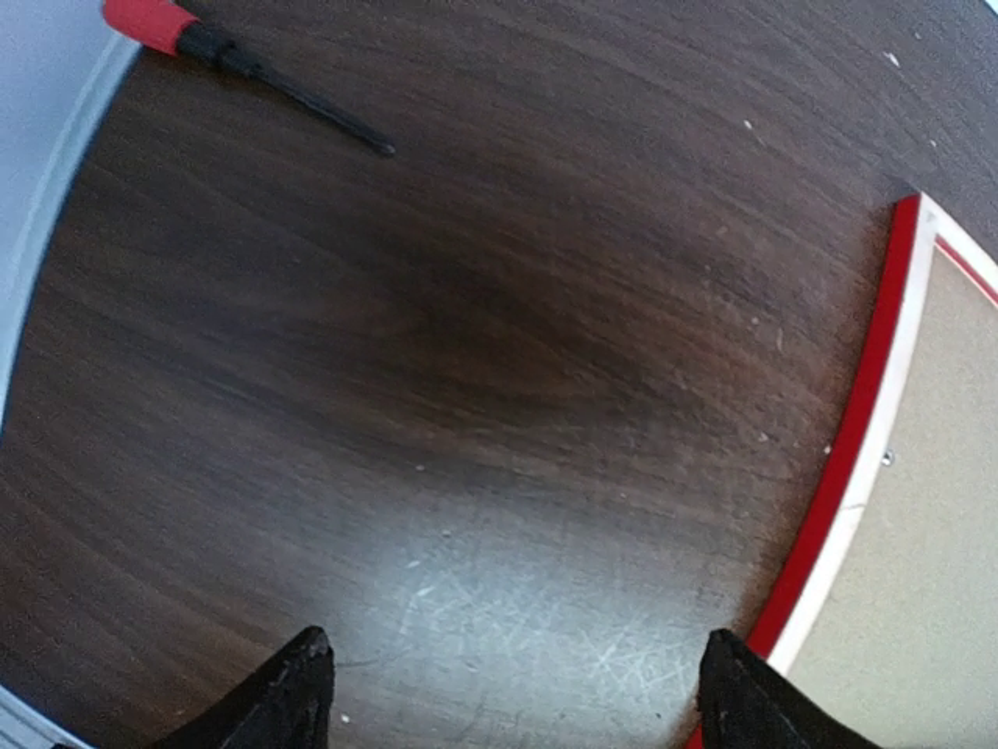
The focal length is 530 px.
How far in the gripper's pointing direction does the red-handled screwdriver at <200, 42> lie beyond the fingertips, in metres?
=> approximately 0.141 metres
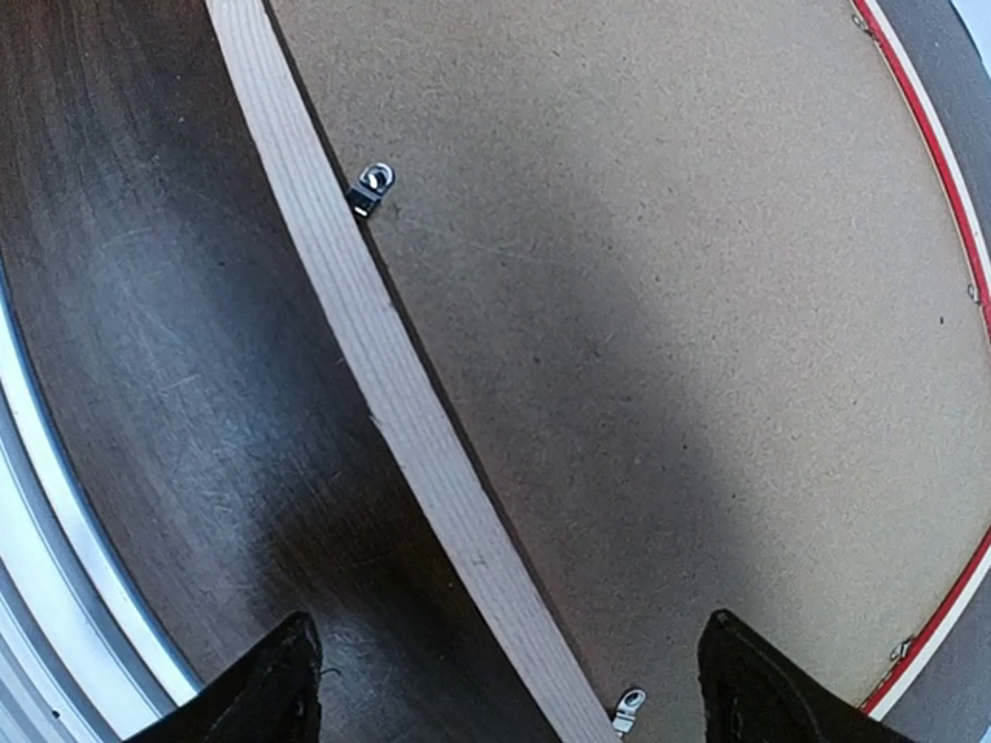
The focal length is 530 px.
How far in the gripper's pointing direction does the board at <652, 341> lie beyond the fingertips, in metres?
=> approximately 0.078 metres
